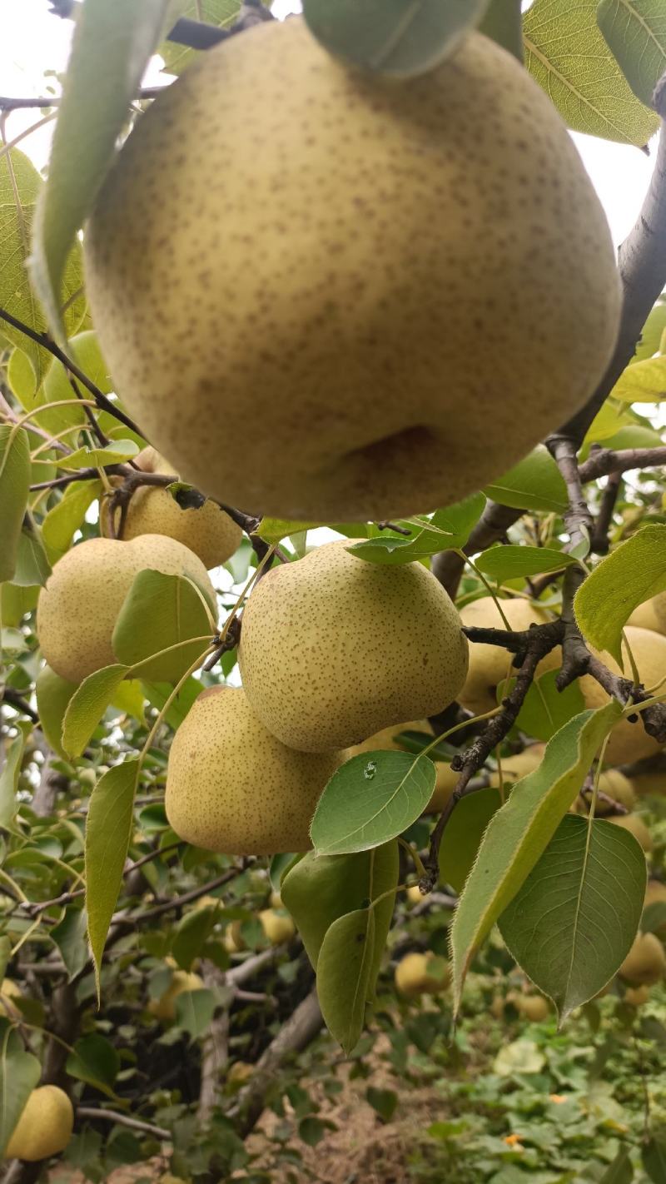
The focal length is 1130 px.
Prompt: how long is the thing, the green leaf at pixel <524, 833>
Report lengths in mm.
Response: 85 mm

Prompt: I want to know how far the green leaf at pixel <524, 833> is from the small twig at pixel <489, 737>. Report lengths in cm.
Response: 12.9 cm

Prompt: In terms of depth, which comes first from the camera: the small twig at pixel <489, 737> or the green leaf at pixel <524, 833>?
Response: The green leaf

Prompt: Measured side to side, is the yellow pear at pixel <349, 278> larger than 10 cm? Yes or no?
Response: No

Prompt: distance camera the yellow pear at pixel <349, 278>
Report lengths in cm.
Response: 19.6 cm

